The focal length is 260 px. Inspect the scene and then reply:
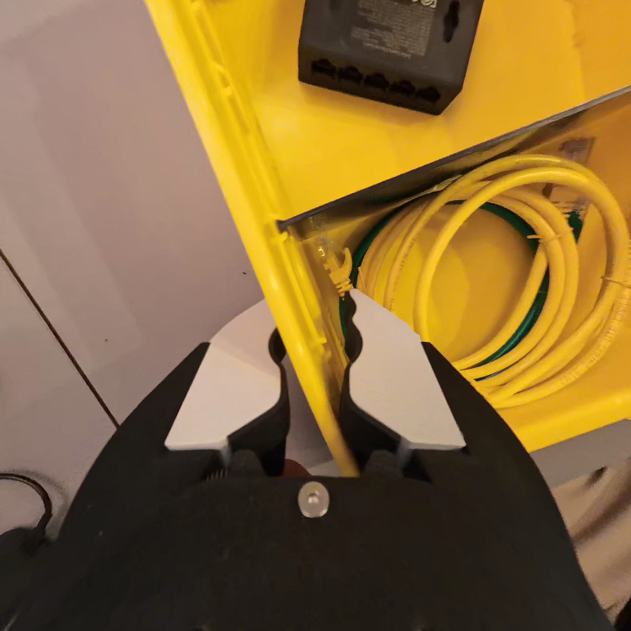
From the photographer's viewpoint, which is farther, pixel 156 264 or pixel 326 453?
pixel 326 453

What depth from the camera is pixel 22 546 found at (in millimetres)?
194

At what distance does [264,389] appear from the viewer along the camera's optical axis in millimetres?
75

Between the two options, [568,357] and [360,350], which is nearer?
[360,350]

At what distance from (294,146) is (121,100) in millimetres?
101

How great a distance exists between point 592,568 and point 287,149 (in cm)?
37.9

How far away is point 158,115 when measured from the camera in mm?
152

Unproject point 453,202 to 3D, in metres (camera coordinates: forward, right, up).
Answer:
(0.142, 0.074, 0.061)

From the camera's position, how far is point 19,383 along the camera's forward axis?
0.185 meters

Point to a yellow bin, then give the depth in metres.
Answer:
(307, 153), 0.155 metres

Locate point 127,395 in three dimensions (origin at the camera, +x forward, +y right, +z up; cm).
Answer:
(17.9, -12.7, -5.4)

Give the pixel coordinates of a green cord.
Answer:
[532, 317]

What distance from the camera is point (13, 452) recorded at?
19.2cm

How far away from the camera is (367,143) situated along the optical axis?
0.510 ft

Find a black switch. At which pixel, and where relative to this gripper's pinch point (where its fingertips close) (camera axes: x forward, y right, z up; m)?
(385, 54), offset (-0.017, 0.033, 0.114)

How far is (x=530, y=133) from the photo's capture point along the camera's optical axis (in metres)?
0.101

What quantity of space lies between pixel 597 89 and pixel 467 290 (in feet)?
0.430

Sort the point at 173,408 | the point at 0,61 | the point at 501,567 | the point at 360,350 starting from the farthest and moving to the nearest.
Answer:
the point at 0,61 → the point at 360,350 → the point at 173,408 → the point at 501,567

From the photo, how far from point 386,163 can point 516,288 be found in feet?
0.372

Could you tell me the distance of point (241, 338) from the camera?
9.4cm

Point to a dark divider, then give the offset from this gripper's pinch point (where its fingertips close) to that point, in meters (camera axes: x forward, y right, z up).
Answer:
[444,163], offset (-0.046, 0.047, 0.045)
